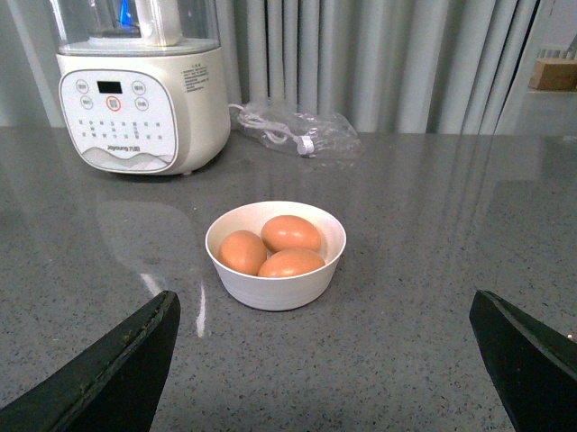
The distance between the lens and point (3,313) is 29 cm.
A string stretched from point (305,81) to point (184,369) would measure 57 cm.
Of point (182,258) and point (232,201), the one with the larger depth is point (232,201).
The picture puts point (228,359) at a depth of 25 cm.
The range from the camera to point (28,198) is 46 cm.
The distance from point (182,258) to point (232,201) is 12 cm.
